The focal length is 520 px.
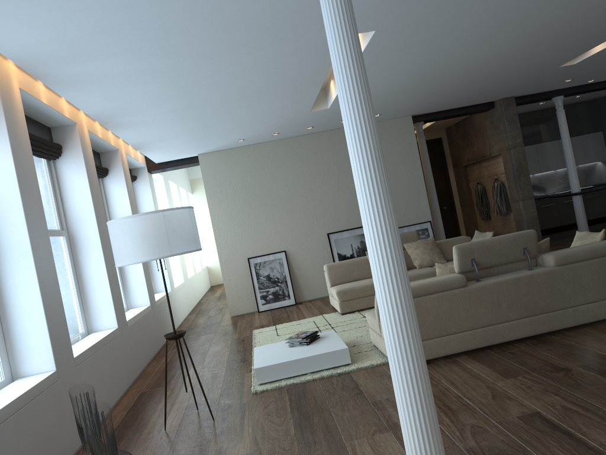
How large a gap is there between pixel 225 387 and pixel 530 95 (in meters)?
8.50

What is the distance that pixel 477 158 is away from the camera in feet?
37.6

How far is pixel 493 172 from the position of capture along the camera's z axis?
36.4 feet

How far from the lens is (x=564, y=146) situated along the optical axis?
1058cm

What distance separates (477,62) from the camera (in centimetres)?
676

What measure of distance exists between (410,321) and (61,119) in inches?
182

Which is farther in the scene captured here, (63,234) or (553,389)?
(63,234)

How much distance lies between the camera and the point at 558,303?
15.2ft

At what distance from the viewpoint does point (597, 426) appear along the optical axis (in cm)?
288

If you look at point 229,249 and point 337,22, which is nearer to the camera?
point 337,22

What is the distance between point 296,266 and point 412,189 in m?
2.59

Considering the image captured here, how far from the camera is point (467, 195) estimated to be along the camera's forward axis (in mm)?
12382

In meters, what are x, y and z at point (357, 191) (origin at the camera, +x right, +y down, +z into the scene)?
(0.27, -0.18, 2.60)

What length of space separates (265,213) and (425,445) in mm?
7246

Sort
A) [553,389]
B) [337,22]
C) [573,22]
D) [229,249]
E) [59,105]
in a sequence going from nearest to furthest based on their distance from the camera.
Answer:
[337,22]
[553,389]
[59,105]
[573,22]
[229,249]

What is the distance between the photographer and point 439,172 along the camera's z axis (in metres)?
13.0

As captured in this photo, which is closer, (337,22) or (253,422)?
(337,22)

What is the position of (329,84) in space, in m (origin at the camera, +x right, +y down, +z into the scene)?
(0.38, -1.99, 7.31)

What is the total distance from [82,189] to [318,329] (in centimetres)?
333

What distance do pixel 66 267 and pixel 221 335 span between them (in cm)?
291

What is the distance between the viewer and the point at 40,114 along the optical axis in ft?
17.3

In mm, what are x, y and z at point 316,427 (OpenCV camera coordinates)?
(97, 1391, 3655)

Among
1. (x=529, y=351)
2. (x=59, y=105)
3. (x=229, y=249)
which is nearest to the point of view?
(x=529, y=351)
